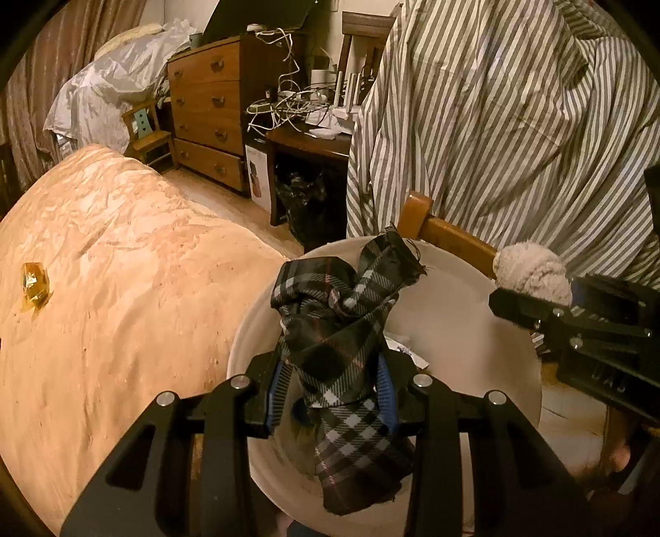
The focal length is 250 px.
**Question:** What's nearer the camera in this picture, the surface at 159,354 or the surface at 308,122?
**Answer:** The surface at 159,354.

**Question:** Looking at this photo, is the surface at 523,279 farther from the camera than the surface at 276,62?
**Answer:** No.

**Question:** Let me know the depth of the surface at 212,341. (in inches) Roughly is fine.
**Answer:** 7 inches.

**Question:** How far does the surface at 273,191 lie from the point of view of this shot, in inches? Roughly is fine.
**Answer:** 39 inches.

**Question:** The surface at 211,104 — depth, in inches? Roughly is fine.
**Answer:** 37 inches.

